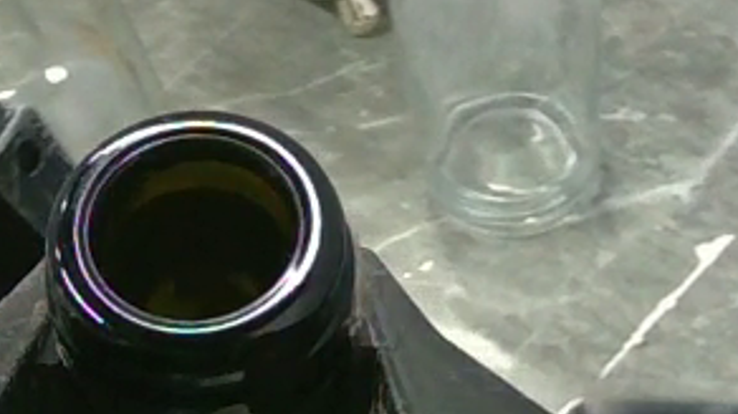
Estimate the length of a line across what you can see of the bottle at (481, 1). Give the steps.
Physical size ≈ 8.8 cm
Edge pixels: (393, 1), (600, 1)
Size in the image = 600 − 393 = 207 px
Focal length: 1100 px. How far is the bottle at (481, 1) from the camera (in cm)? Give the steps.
Depth = focal length × physical size ÷ size in the image = 1100 × 8.8 ÷ 207 = 46.8 cm
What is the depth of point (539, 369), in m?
0.51
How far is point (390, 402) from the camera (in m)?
0.09
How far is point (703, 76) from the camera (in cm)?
58.9
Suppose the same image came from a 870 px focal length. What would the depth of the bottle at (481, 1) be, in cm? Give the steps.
Depth = focal length × physical size ÷ size in the image = 870 × 8.8 ÷ 207 = 37.0 cm
